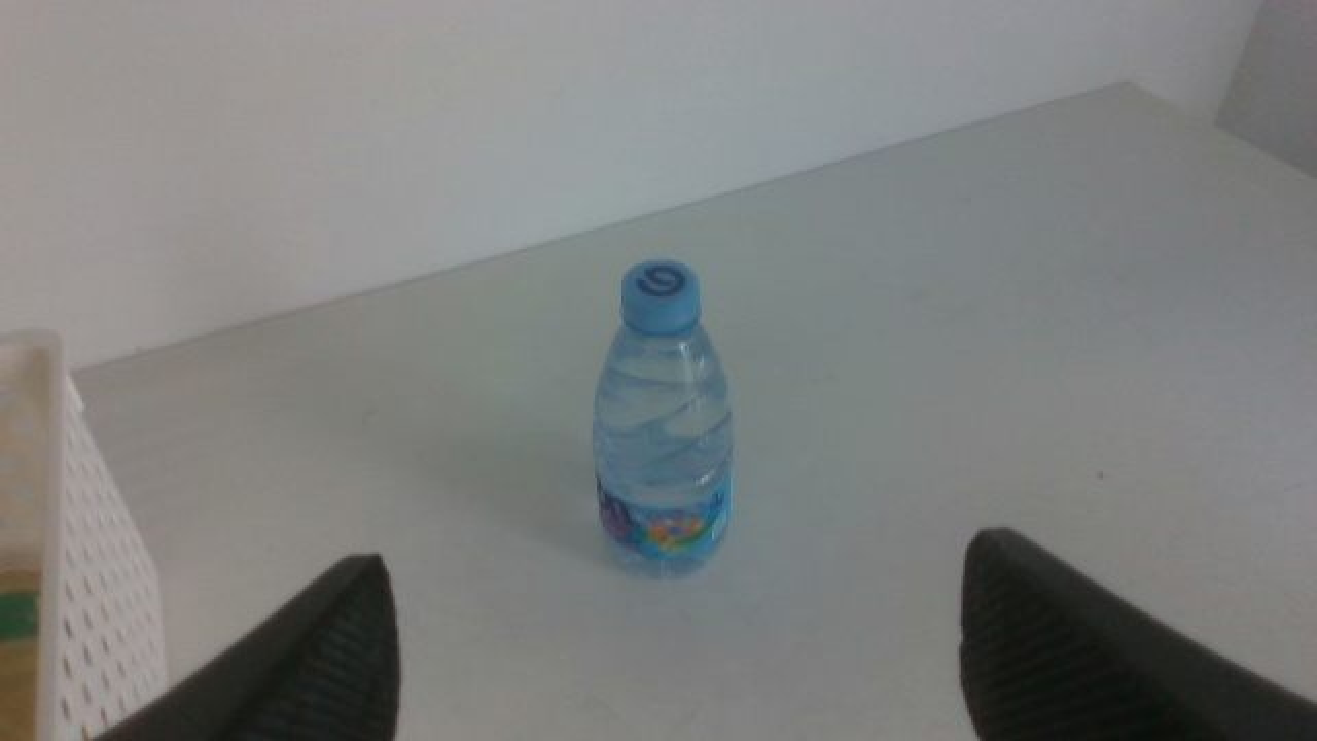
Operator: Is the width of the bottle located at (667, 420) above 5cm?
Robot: Yes.
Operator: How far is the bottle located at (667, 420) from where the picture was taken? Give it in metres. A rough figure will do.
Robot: Maybe 0.40m.
